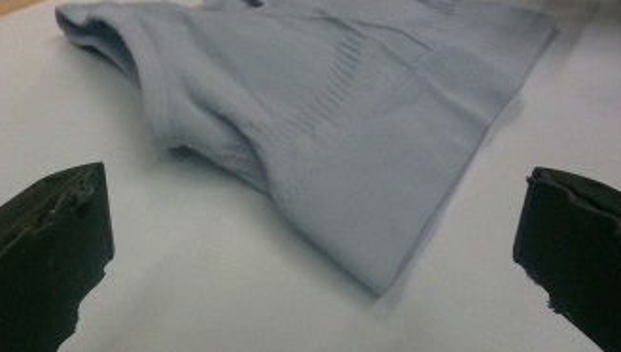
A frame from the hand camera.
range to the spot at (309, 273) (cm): 18.3
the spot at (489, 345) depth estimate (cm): 16.6
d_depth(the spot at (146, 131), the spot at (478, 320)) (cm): 7.2
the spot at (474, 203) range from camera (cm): 21.7
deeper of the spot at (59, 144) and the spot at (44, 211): spot at (59, 144)
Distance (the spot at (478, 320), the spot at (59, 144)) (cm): 23.9
